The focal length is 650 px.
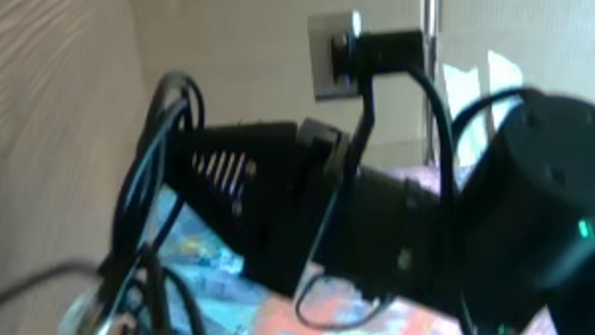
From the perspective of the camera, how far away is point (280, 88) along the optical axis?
97.7 centimetres

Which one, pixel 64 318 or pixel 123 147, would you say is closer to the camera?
pixel 64 318

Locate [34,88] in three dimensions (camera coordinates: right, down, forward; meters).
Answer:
(-0.195, -0.058, 0.455)

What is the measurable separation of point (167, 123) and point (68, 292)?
0.754 ft

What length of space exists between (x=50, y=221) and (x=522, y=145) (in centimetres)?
34.4

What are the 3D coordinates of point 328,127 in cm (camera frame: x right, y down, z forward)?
(1.4, -2.0, 32.1)

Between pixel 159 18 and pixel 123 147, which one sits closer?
pixel 123 147

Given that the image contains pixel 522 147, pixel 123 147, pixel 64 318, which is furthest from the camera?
pixel 123 147

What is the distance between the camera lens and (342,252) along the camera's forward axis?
0.315 metres

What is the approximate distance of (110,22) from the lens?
0.740 meters

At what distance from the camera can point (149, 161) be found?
0.322 m

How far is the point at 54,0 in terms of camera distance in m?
0.520

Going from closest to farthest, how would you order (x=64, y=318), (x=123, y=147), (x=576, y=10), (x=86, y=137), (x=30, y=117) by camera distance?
(x=30, y=117)
(x=64, y=318)
(x=86, y=137)
(x=123, y=147)
(x=576, y=10)

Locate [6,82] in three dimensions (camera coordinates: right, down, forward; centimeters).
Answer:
(-19.2, -5.6, 40.3)

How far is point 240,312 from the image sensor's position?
118.7 cm

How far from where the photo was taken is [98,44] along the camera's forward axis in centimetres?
67.1

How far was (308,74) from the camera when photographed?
0.971 m

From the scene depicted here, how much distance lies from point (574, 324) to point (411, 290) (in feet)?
0.261

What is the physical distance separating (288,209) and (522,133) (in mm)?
106

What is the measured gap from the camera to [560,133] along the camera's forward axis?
26.7 cm

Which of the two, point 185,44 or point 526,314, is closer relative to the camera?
point 526,314

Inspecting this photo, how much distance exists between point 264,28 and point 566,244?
28.33 inches

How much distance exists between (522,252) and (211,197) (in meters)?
0.142
